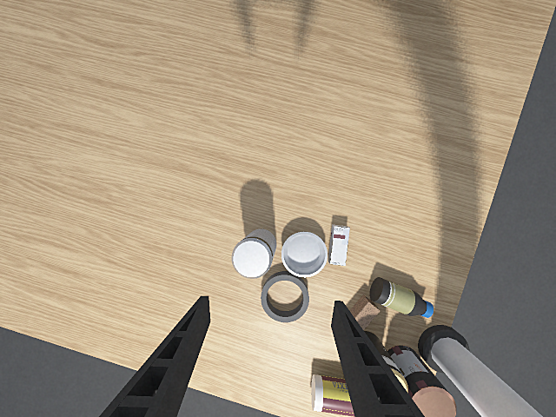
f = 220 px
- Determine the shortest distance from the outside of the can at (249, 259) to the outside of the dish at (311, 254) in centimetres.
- 1.2 cm
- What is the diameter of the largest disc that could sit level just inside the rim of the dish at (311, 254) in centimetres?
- 8.2 cm
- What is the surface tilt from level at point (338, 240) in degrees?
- 0 degrees
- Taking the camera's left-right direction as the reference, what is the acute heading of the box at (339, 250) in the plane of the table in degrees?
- 84 degrees
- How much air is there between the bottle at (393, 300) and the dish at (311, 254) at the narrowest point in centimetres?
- 11.2 cm
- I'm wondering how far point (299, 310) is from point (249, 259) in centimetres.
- 18.4 cm
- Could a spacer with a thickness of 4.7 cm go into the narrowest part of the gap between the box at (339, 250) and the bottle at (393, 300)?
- yes
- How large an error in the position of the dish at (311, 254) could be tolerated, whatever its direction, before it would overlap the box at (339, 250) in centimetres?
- 0.8 cm
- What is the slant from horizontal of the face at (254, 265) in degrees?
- 0 degrees
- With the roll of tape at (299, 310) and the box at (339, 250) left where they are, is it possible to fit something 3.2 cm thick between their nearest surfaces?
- yes
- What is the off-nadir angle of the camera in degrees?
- 4 degrees
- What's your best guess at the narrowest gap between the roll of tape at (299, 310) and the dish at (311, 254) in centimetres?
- 0.7 cm
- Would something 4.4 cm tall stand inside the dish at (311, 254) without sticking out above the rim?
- no
